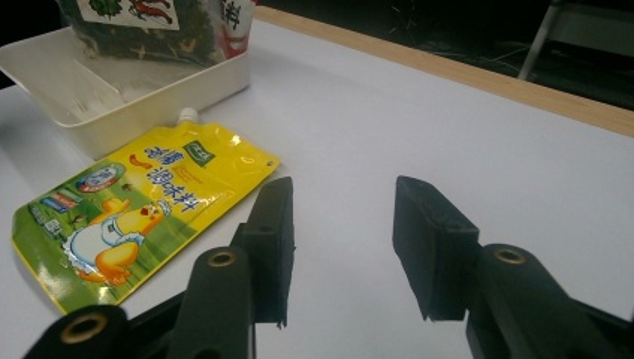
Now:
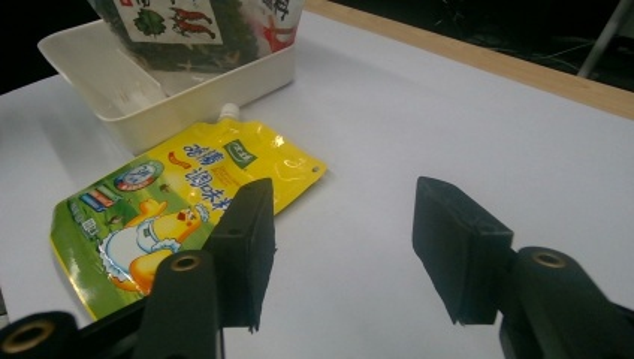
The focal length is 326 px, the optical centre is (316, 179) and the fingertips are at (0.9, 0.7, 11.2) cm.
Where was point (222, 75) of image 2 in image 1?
[179, 81]
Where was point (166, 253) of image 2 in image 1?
[132, 246]
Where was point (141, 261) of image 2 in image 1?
[106, 254]
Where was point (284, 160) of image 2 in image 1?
[241, 157]
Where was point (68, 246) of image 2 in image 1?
[31, 245]
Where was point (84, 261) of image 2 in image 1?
[49, 258]
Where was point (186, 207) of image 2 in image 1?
[148, 203]
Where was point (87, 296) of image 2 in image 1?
[54, 290]
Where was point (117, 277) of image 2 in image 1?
[83, 270]
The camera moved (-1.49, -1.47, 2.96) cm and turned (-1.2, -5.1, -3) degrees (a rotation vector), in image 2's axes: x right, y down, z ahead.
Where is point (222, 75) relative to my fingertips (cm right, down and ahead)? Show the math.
Same point in image 1: (179, 81)
Lens distortion: small
Corrected for the turn = (179, 81) rotated by (1.2, 5.1, 3) degrees = (216, 71)
Parallax in x = 216 - 222 = -6 px, too small to triangulate
Estimated depth ≈ 32.7 cm
Right of the camera = (x - centre x) * depth / focal length = (222 - 316) * 32.7 / 326 = -9.4 cm
Down from the camera = (y - centre y) * depth / focal length = (75 - 179) * 32.7 / 326 = -10.4 cm
From the fingertips = (right, down, depth) - fingertips = (-9.4, -10.4, 32.7) - (0.9, 0.7, 11.2) = (-10.3, -11.1, 21.5) cm
Would closing now pinch that exact spot? no
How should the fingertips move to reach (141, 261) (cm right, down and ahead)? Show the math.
Same point in image 1: (106, 254)
Lens distortion: small
Corrected for the turn = (106, 254) rotated by (1.2, 5.1, 3) degrees = (142, 233)
Parallax in y = 233 - 261 = -28 px
Pixels from centre = 233 - 179 = 54 px
Depth = (focal length * move down - pixels from centre * move ahead) / parallax = (326 * (-1.47) - 54 * 2.96) / (-28) = (-479.22 - 159.84) / (-28) = -639.06 / (-28) = 22.8 cm
Right of the camera ≈ -12.4 cm
Down from the camera ≈ 5.8 cm
From the fingertips = (right, down, depth) - fingertips = (-12.4, 5.8, 22.8) - (0.9, 0.7, 11.2) = (-13.3, 5.1, 11.6) cm
Would closing now pinch that exact spot? no
